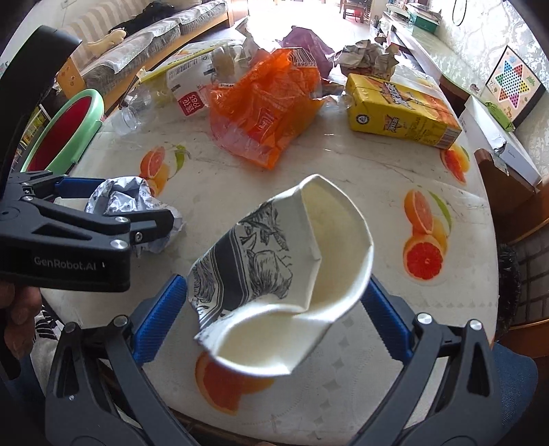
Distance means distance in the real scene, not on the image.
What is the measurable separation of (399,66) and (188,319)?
47.3cm

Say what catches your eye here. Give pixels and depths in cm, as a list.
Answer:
- glossy orange plastic bag (264, 113): 15.3 cm

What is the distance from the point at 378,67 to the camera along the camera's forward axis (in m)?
0.17

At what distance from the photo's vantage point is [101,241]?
65mm

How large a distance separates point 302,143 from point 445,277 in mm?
167

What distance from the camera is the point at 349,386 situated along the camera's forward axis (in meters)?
0.10

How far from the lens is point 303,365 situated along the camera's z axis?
0.10m

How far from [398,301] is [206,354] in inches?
4.46

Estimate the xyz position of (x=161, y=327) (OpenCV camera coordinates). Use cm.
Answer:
(-5.1, 5.2, 7.7)

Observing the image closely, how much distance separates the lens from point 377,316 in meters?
0.08

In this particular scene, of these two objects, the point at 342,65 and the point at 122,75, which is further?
the point at 122,75

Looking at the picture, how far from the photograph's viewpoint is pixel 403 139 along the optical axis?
17.8 cm

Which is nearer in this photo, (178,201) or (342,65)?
(178,201)

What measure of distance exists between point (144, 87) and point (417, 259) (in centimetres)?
30.5

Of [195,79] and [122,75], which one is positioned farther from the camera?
[122,75]

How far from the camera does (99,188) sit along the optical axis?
104mm

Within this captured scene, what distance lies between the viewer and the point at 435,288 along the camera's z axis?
11.7 centimetres

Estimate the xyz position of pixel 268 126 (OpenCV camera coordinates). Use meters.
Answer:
(-0.004, -0.068, 0.153)
